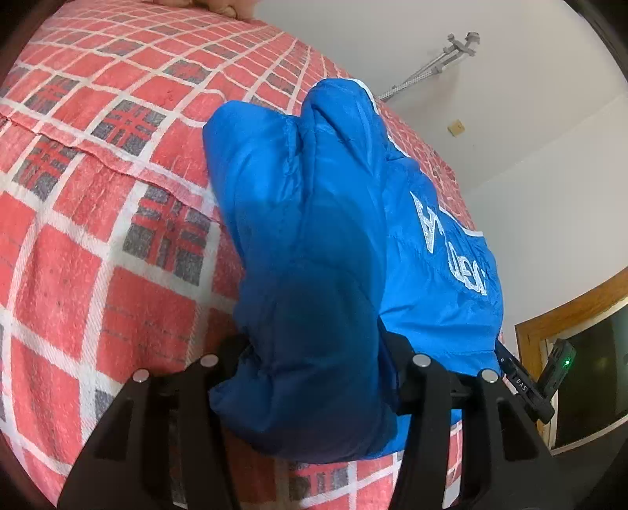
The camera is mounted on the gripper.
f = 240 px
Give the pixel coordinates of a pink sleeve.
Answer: no pink sleeve in this image
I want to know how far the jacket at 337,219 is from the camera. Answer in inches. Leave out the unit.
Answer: 3.9
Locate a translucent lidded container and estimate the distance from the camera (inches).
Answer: not in frame
